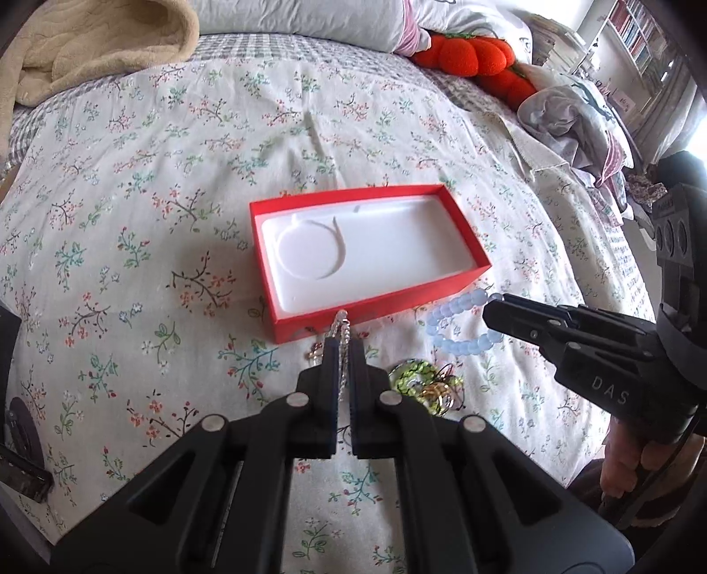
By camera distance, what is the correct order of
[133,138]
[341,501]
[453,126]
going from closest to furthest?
[341,501]
[133,138]
[453,126]

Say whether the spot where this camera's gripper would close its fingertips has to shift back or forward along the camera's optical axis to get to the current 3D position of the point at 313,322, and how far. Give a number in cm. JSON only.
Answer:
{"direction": "forward", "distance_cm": 4.1}

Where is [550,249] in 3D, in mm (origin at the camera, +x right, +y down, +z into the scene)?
(335, -46, 340)

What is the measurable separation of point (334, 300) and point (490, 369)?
0.17 metres

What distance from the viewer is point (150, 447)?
0.13 m

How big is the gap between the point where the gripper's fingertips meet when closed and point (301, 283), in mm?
70

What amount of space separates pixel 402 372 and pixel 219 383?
0.14m

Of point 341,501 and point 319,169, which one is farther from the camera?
point 319,169

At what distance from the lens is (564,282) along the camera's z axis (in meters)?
0.32

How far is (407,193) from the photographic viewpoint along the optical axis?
231mm

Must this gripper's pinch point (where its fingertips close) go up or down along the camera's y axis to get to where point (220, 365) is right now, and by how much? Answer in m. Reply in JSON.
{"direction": "down", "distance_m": 0.029}

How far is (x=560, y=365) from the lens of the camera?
3.50 inches

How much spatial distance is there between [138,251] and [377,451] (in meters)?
0.24

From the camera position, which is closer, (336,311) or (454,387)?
(336,311)

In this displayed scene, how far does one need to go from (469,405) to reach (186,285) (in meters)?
0.26

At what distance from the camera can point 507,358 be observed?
0.24 meters

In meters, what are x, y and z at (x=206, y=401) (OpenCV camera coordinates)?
(-0.097, 0.089, 0.164)

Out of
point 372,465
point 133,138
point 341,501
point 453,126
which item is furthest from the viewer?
point 453,126

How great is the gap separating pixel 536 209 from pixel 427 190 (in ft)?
0.98

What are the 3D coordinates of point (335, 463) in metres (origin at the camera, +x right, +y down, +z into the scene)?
(-0.004, 0.135, 0.164)

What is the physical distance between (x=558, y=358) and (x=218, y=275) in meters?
0.23

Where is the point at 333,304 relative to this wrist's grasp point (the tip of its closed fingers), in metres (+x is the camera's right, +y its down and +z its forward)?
(-0.005, -0.017, 0.054)

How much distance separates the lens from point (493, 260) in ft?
0.96

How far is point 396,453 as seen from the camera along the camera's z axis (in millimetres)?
60

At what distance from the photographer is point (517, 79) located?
1.828 feet

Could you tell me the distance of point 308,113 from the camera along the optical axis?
0.35 metres

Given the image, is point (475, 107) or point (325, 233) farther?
point (475, 107)
